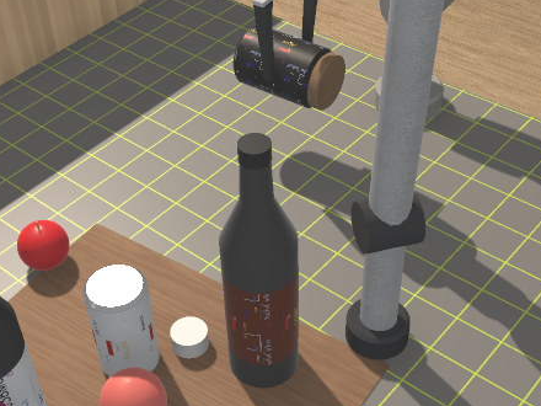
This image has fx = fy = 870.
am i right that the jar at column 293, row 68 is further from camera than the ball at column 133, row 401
yes

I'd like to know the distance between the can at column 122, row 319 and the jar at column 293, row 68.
16.0 inches

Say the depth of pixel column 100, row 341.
35.4 inches

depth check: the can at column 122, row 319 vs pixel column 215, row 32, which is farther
pixel column 215, row 32

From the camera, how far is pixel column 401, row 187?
31.6 inches

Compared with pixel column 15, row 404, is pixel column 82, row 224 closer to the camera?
no

